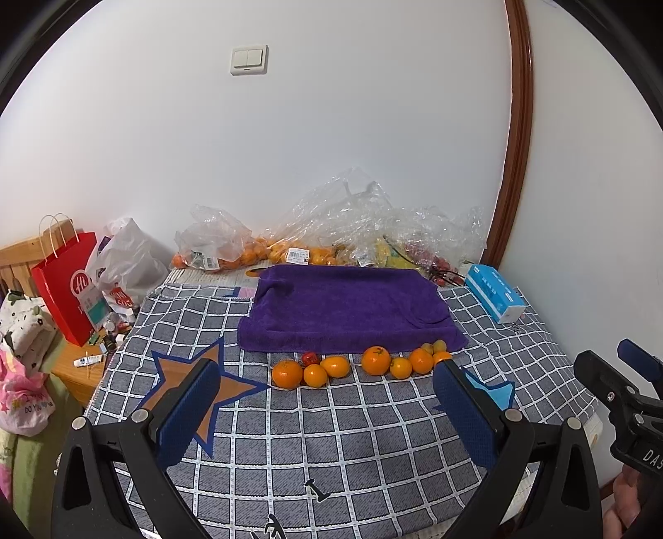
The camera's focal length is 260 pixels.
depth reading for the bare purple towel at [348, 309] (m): 0.48
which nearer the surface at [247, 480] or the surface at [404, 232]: surface at [247, 480]
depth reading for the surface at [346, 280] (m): 0.56
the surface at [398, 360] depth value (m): 0.35
